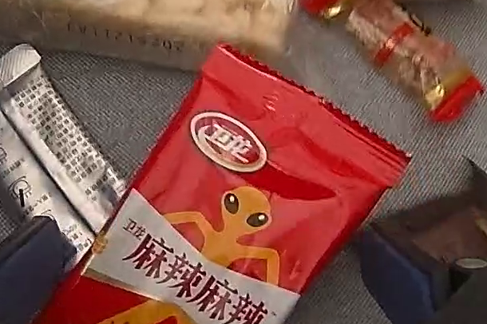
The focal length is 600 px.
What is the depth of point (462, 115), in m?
0.20
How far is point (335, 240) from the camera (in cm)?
14.9
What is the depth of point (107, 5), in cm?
18.1
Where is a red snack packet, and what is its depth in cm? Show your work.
Location: (261, 179)
Edge pixels: (123, 200), (289, 310)
Span in pixels = sqrt((289 - 123)**2 + (310 - 200)**2) = 199 px
True span ~ 5.2 cm
Distance = focal length * true span / span in pixels = 600 * 5.2 / 199 = 15.7 cm
